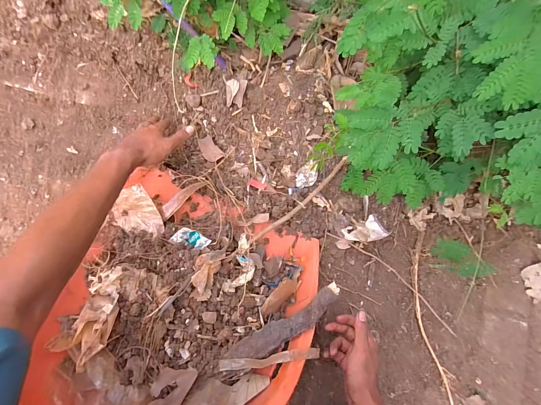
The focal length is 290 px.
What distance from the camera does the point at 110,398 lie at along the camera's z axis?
0.400 m

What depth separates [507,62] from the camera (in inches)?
11.34

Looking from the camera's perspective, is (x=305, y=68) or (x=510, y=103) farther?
(x=305, y=68)

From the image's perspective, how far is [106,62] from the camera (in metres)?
0.608

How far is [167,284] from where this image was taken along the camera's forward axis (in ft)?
1.468

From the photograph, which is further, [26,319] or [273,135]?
[273,135]

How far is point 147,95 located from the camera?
0.608 m

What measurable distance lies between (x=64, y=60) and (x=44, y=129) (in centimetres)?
15.6

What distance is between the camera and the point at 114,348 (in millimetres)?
426

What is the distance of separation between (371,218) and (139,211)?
405 mm

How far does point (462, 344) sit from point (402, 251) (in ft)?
0.693

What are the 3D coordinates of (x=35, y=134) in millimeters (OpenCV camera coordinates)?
(-481, -140, 584)

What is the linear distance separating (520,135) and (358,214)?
0.291 metres

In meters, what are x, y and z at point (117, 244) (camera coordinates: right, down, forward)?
(-0.269, 0.073, 0.500)

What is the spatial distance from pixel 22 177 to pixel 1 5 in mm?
388

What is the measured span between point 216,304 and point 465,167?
1.481 feet

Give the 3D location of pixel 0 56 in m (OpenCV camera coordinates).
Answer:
(-0.565, -0.305, 0.597)

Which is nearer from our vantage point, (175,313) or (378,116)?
(378,116)

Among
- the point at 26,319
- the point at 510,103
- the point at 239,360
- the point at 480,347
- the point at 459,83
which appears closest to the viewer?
the point at 26,319

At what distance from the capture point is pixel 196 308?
1.483ft

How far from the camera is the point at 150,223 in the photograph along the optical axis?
51.0cm

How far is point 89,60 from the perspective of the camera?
2.005 ft

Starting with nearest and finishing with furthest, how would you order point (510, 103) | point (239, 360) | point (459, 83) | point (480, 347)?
point (510, 103)
point (459, 83)
point (239, 360)
point (480, 347)
